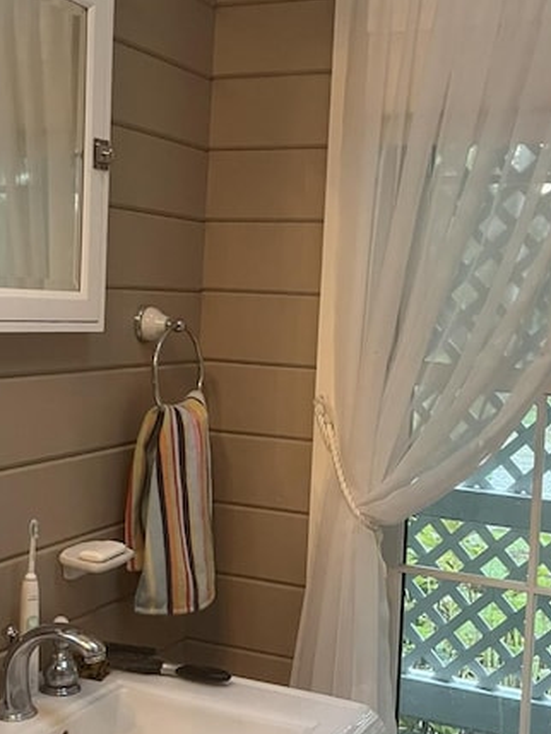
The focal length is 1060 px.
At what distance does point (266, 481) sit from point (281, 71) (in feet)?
2.48

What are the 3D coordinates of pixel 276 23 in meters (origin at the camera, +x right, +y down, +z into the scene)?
(0.00, -0.63, 1.93)

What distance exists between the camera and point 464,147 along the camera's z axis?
1704 millimetres

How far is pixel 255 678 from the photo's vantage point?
2.01 meters

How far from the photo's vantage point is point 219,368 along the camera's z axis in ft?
6.58

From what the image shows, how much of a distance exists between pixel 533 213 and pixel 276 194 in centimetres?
49

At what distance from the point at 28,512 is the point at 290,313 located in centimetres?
63

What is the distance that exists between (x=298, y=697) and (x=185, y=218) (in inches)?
33.7

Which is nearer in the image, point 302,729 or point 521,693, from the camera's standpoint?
point 302,729

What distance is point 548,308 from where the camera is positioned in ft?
5.46

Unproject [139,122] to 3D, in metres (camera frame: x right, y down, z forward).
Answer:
(-0.23, -0.41, 1.76)

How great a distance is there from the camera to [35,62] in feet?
4.72

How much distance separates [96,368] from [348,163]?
0.55 m

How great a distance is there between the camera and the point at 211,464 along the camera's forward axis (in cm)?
197

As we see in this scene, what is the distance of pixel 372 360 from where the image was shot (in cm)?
178

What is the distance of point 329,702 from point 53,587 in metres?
0.45

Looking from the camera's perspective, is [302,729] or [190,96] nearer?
[302,729]

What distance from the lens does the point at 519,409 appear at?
1.67 meters

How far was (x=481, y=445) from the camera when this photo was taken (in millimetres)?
1706

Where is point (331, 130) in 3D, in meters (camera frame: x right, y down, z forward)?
(0.10, -0.42, 1.87)
